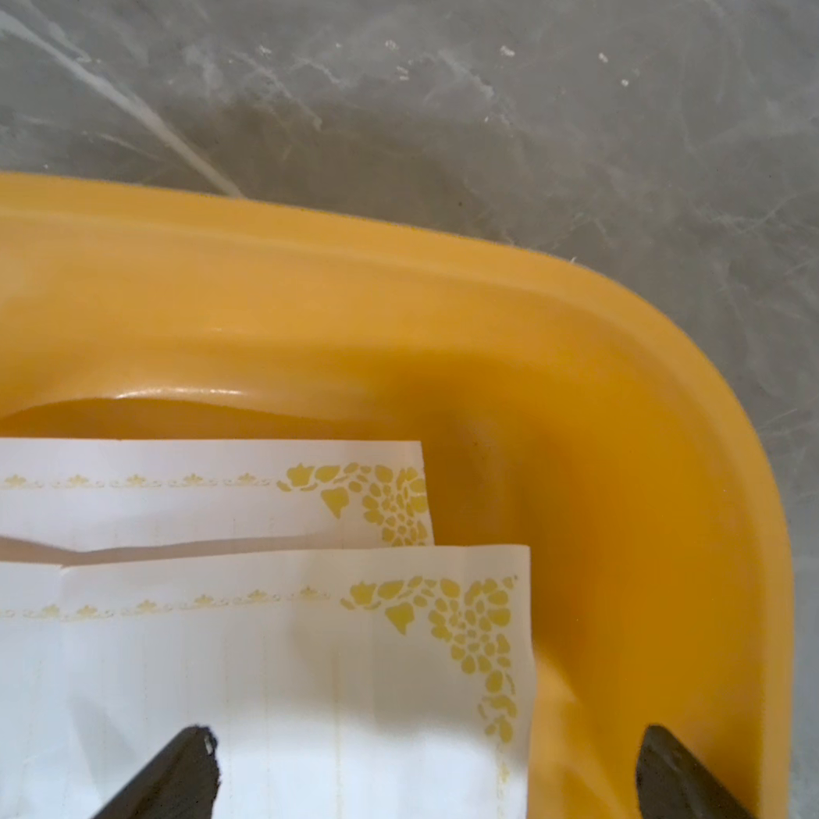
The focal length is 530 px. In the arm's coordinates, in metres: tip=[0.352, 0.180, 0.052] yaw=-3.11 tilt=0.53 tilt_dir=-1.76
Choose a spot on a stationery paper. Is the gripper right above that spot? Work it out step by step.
Stationery paper: pixel (353, 662)
Spot straight below the gripper: (404, 704)
Error right in the picture ≈ -0.012 m
Error up in the picture ≈ 0.009 m
Picture right, in the arm's axes = (cos(yaw), sin(yaw)) = (cos(-3.11), sin(-3.11)) = (-1.000, -0.032)
Picture up, in the arm's axes = (-sin(yaw), cos(yaw)) = (0.032, -1.000)
Move = error right × picture right + error up × picture up = -0.012 × (-1.000, -0.032) + 0.009 × (0.032, -1.000) = (0.012, -0.009) m
Target = tip + move = (0.352, 0.180) + (0.012, -0.009) = (0.364, 0.171) m
Distance to move = √(0.012² + (-0.009)²) = 0.015 m
Lined up (within 0.02 m)? 0.015 < 0.02, so yes
